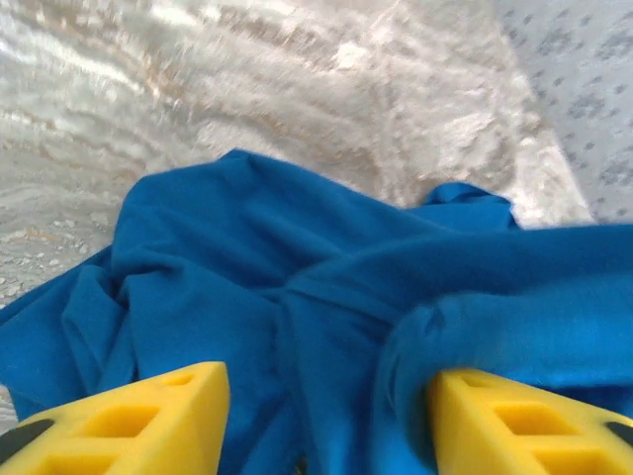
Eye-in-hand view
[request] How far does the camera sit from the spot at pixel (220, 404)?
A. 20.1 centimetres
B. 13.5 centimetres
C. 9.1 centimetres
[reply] C
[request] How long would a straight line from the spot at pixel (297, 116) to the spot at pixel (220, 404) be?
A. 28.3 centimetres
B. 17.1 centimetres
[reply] A
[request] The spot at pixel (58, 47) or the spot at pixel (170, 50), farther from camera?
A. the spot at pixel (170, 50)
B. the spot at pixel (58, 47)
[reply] A
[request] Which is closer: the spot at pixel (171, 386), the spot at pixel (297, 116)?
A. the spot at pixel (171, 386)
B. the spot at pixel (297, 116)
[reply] A
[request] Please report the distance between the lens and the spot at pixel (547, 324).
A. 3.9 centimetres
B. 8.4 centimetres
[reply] B
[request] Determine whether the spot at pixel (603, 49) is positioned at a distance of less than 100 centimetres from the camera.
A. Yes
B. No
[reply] A
